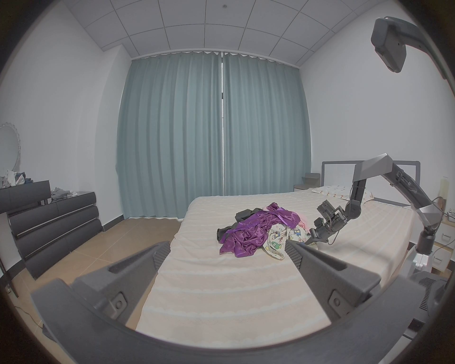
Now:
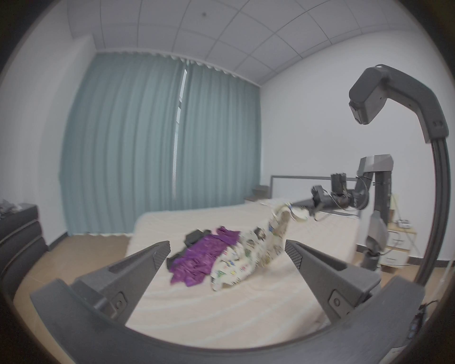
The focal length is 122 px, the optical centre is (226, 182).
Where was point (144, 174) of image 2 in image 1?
[195, 162]
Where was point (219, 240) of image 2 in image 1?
[271, 215]
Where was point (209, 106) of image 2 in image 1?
[251, 94]
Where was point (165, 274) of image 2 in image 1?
[215, 244]
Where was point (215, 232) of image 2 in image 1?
[266, 209]
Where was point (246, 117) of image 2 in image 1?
[290, 101]
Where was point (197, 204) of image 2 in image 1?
[246, 190]
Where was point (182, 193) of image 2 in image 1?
[232, 179]
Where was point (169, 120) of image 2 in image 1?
[214, 111]
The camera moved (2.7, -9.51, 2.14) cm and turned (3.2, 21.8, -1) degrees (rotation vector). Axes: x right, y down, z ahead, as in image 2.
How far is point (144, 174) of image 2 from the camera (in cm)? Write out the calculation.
Match in image 1: (195, 162)
Lens distortion: too large to triangulate
Depth by eye ~ 141.4 cm
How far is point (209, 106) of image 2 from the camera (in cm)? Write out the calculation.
Match in image 1: (251, 94)
Lens distortion: too large to triangulate
Depth by eye ~ 180.3 cm
